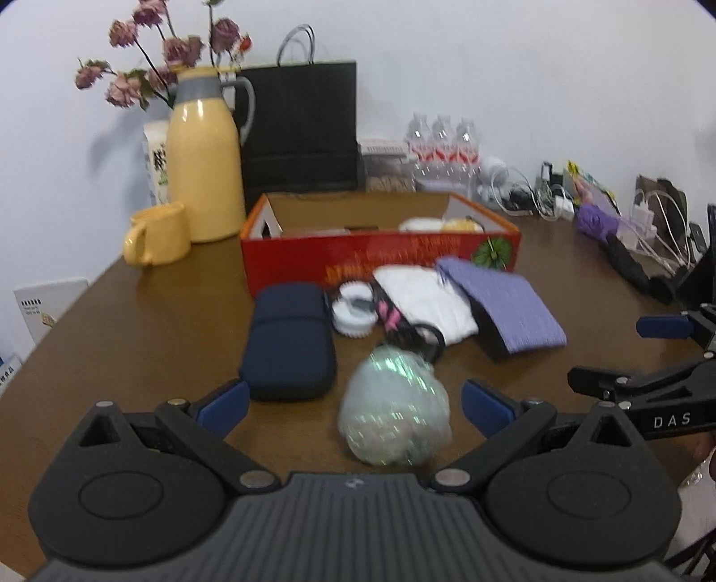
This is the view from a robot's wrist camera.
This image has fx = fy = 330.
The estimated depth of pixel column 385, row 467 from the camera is eighteen centimetres.
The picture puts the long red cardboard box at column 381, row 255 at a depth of thirty-six centimetres.
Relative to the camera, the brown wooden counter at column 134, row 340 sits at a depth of twenty-nine centimetres.
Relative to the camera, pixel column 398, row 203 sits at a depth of fifty-six centimetres.
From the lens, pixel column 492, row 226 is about forty-three centimetres away.
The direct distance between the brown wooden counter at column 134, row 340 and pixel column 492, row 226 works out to forty-seven centimetres.
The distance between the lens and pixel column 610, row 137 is seventy-eight centimetres.
